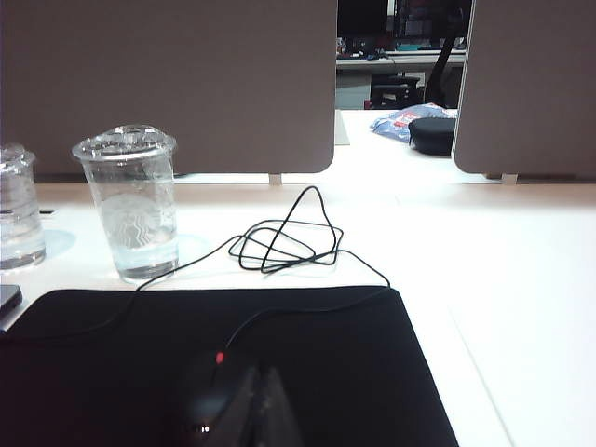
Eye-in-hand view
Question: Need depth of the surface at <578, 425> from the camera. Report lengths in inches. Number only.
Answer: 11.5

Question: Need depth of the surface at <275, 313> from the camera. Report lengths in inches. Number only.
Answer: 15.7

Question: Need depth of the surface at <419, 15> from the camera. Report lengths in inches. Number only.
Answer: 139.6

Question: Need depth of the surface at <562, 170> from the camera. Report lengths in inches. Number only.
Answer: 28.5

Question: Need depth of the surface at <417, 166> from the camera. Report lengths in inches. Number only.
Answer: 33.2

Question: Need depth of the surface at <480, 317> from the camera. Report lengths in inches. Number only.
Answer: 15.8

